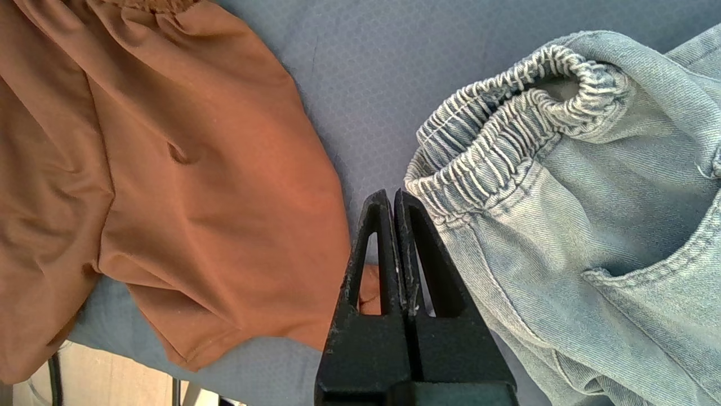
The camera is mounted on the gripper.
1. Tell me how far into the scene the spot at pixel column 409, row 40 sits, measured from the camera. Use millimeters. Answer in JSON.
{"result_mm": 310}
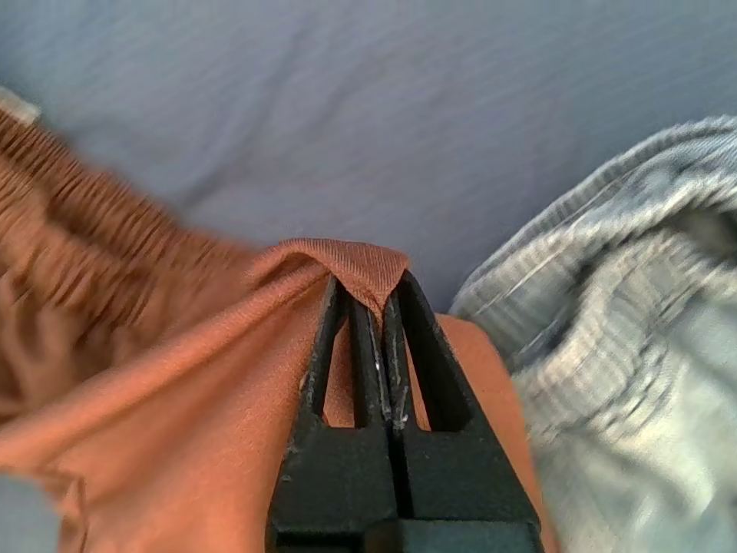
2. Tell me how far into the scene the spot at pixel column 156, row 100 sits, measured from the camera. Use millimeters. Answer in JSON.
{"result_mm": 264}
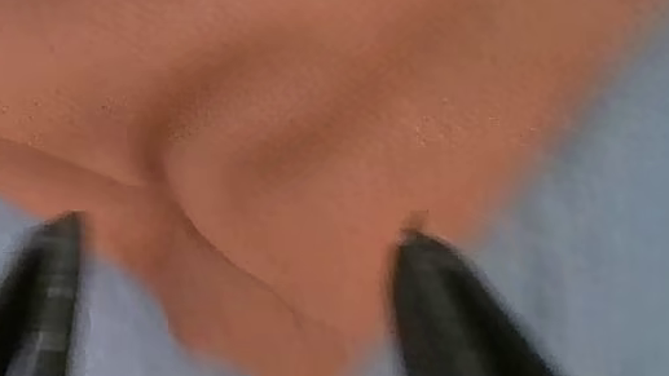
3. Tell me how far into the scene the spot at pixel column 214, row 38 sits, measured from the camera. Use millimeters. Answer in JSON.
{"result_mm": 164}
